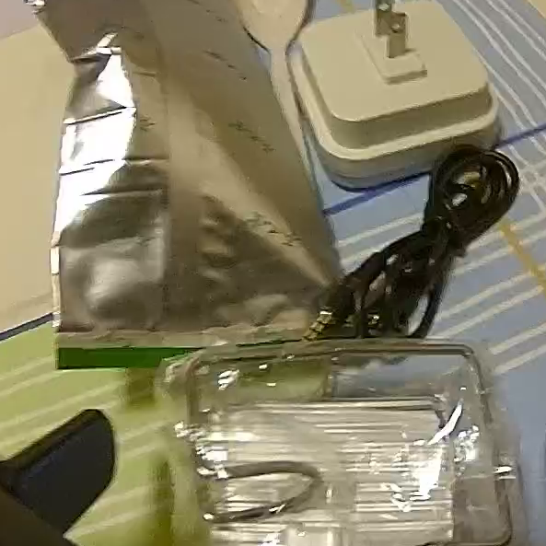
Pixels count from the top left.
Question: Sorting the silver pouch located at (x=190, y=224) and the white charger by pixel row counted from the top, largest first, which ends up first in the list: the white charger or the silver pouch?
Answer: The silver pouch

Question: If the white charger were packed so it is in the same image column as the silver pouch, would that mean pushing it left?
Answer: Yes

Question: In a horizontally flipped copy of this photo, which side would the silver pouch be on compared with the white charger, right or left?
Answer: Right

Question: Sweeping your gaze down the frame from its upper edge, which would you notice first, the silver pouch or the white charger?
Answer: The white charger

